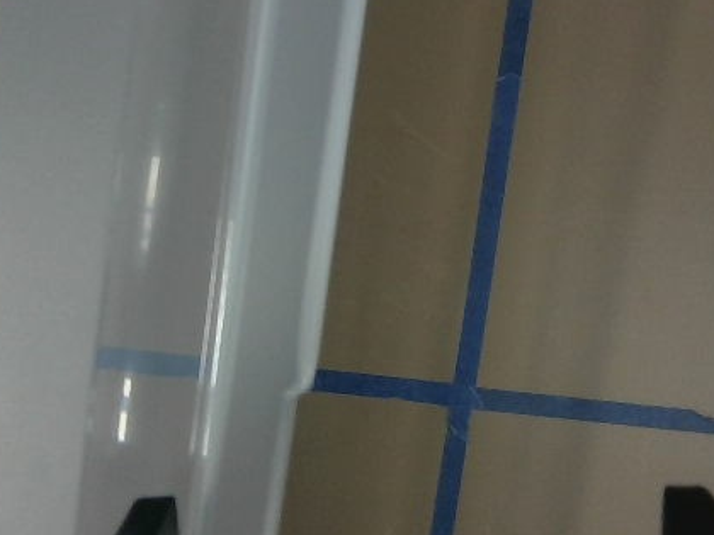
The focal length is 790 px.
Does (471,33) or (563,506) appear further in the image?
(563,506)

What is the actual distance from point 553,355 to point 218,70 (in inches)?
7.26

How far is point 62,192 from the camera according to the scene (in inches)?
12.55

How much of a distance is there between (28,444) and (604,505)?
25.0 cm

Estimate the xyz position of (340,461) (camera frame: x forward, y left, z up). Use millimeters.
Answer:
(346, 7, -83)

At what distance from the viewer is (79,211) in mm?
321

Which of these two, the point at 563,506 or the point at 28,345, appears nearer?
the point at 28,345

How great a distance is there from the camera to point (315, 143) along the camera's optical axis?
1.050 ft

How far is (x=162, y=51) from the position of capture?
0.310m

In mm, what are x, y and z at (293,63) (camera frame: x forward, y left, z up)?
(314, 26, 82)

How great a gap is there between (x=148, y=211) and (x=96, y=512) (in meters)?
0.132

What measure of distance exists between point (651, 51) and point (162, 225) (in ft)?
0.698

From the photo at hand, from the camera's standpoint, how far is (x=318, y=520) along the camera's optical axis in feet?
1.149

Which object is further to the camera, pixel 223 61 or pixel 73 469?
pixel 73 469

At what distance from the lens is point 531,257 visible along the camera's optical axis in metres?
0.333

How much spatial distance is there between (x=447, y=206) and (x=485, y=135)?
0.109ft

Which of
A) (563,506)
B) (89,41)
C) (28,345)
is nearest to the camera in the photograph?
(89,41)

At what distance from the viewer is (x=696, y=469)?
35.5 cm

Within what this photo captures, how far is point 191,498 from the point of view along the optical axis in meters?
0.345

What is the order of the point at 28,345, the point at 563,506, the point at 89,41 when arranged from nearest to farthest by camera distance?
1. the point at 89,41
2. the point at 28,345
3. the point at 563,506

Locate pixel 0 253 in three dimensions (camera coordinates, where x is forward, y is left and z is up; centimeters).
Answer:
(32.2, 14.5, 0.6)

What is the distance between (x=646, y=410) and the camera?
1.143 feet

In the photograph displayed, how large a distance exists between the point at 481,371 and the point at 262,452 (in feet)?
0.328
